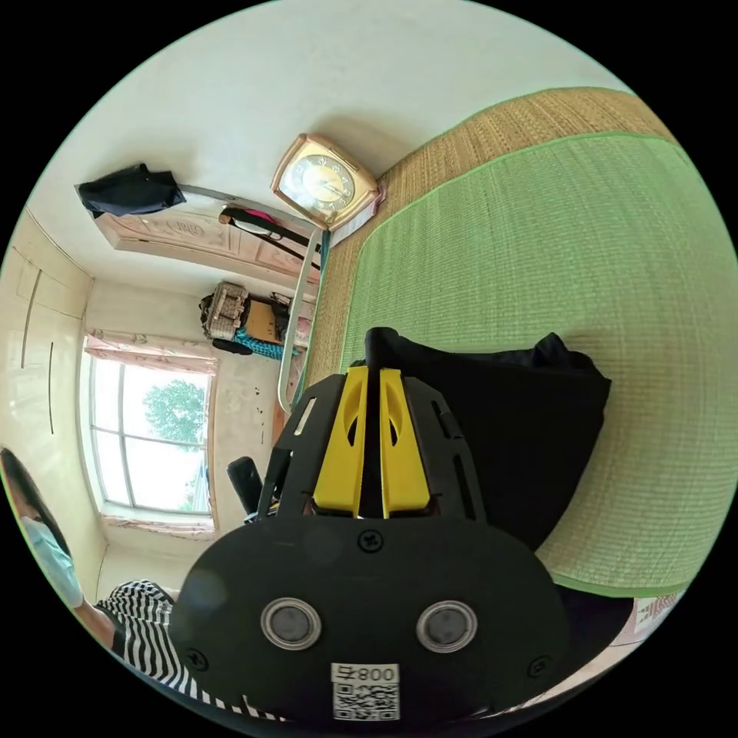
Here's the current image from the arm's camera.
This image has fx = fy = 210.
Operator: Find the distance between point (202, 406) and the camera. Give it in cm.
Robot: about 210.5cm
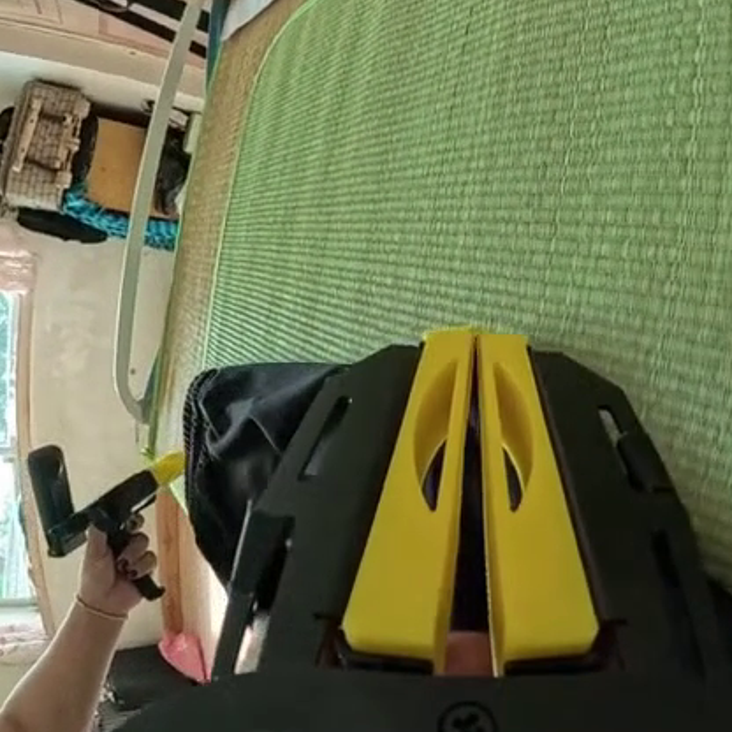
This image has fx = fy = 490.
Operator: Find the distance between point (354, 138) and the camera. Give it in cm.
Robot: about 34.9cm
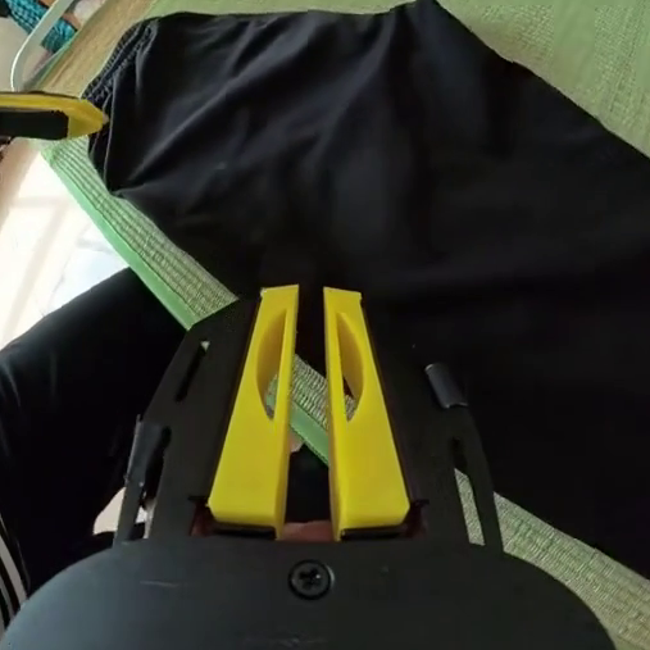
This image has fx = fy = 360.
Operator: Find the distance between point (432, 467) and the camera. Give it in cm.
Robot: about 6.9cm
